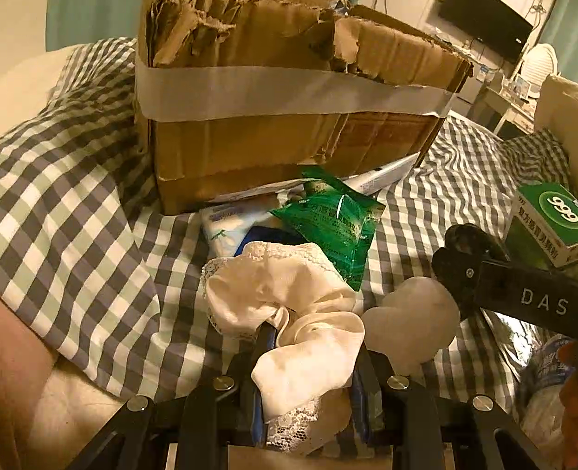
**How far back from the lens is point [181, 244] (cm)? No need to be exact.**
18 cm

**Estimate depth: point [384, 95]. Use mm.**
173 mm

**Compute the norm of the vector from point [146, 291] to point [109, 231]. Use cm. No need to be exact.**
4 cm

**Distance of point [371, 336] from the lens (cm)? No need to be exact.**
13 cm

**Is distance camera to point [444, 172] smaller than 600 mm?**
yes

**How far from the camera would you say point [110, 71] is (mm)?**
252 mm

